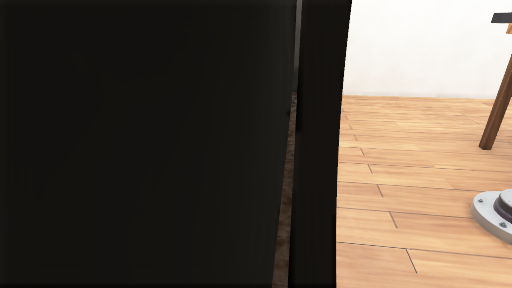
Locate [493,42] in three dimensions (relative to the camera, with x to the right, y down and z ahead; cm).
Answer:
(226.0, -96.6, 263.6)

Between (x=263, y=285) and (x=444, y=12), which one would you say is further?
(x=444, y=12)

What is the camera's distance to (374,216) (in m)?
1.200

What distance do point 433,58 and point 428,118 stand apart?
2.759ft

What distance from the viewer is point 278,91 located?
714 mm

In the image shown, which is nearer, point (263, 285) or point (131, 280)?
point (131, 280)

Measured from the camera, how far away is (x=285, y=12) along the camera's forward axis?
0.845 meters

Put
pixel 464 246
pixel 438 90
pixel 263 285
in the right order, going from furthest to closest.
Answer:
pixel 438 90 > pixel 464 246 > pixel 263 285

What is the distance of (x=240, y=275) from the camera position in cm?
28.1

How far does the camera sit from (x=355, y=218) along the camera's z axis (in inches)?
46.81

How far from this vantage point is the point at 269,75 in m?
0.465

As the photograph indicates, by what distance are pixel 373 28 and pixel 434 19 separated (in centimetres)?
54.6

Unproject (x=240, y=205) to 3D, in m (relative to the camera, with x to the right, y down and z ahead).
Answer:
(-0.015, 0.058, 0.261)

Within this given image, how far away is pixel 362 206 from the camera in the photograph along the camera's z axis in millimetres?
1263

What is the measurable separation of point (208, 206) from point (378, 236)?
1.112 metres

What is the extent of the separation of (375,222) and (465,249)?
0.313m

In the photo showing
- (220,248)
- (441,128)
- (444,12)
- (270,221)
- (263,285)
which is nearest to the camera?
(220,248)

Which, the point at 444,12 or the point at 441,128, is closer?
the point at 441,128

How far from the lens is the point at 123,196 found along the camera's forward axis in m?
0.078

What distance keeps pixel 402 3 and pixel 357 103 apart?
1.006m

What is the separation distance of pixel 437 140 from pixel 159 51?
7.329 ft

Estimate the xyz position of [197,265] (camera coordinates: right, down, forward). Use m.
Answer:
(-0.031, 0.064, 0.146)

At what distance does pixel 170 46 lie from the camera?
0.335 feet
